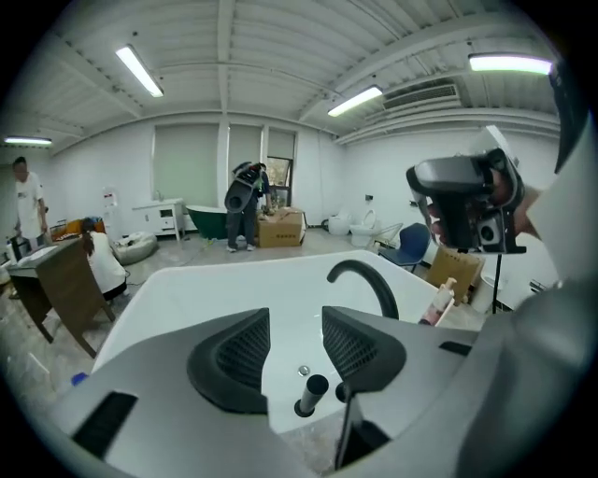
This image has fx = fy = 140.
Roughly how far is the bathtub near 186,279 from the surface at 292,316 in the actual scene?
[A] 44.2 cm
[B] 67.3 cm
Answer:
B
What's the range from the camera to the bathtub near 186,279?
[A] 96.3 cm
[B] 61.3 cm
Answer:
B
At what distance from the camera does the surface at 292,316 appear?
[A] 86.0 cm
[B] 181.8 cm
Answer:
A
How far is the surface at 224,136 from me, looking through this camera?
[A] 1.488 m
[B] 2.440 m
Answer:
B
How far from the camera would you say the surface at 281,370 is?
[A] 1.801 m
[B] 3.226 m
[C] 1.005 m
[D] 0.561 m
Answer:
D
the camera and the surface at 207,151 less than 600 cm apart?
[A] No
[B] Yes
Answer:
B
